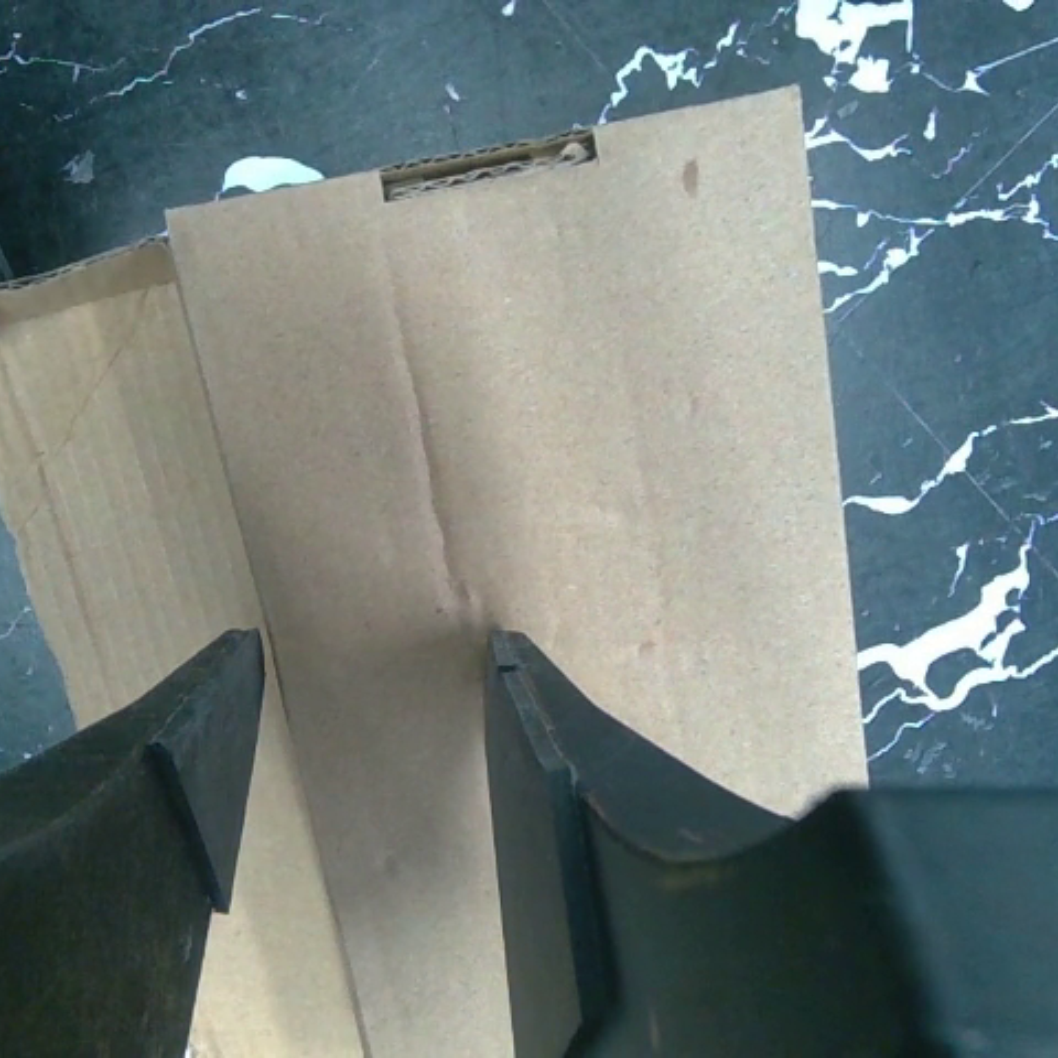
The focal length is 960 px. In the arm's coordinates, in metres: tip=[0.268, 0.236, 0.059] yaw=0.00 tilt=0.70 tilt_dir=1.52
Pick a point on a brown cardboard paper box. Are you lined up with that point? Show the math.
Brown cardboard paper box: pixel (384, 424)
Spot straight below the gripper: (365, 651)
Error right in the image: about 0.003 m
Error up in the image: about 0.036 m
Image right, in the arm's axes = (cos(yaw), sin(yaw)) = (cos(0.00), sin(0.00)) = (1.000, 0.000)
Image up, in the arm's axes = (-sin(yaw), cos(yaw)) = (0.000, 1.000)
Move = error right * image right + error up * image up = 0.003 * (1.000, 0.000) + 0.036 * (0.000, 1.000) = (0.003, 0.036) m
New position = tip + move = (0.268, 0.236) + (0.003, 0.036) = (0.271, 0.272) m
Length of the move = sqrt(0.003^2 + 0.036^2) = 0.036 m
Lined up (within 0.02 m)? 0.036 >= 0.02, so no
